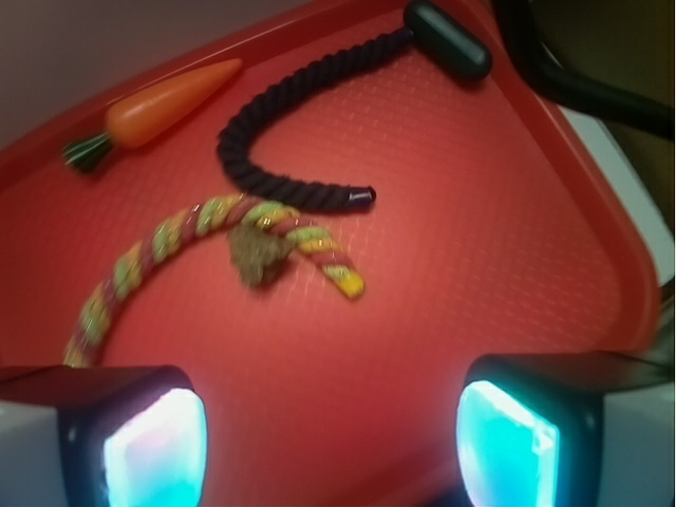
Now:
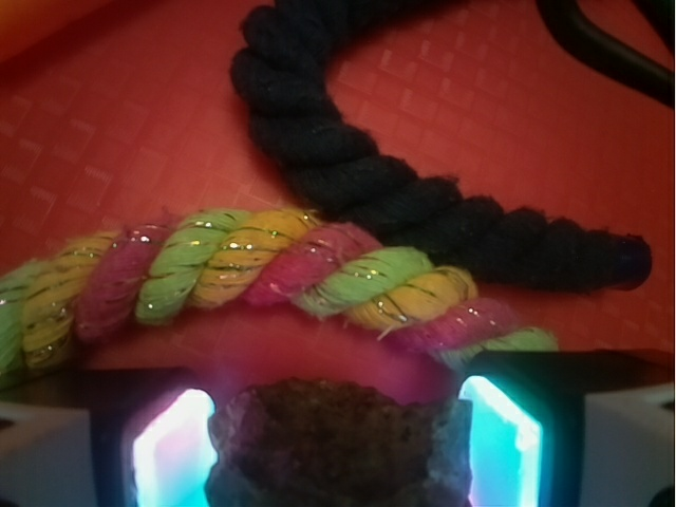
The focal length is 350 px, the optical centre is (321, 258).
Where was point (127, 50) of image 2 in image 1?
[183, 147]
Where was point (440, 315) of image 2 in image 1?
[277, 216]
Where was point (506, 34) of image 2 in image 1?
[325, 110]
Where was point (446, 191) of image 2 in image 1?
[281, 179]
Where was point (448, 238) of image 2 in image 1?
[282, 193]
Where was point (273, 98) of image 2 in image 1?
[226, 159]
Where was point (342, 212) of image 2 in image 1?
[249, 190]
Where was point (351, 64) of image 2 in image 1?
[258, 139]
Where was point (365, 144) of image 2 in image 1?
[255, 168]
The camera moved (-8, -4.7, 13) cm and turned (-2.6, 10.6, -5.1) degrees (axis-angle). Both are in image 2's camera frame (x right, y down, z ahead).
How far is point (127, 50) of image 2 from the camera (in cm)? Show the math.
Same point in image 1: (183, 147)
Lens distortion: too large to triangulate
Depth ≈ 7.0 cm
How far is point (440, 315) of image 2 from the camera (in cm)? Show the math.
Same point in image 1: (277, 216)
Lens distortion: small
Corrected for the turn = (277, 216) rotated by (2.6, -10.6, 5.1) degrees = (213, 191)
Shift in x = 213 - 440 = -227 px
Pixels from centre = 213 - 321 = -108 px
Depth = (focal length × move right - pixels from centre × move ahead) / shift = (350 × (-8) - (-108) × 13) / (-227) = (-2800 - (-1404)) / (-227) = -1396 / (-227) = 6.1 cm
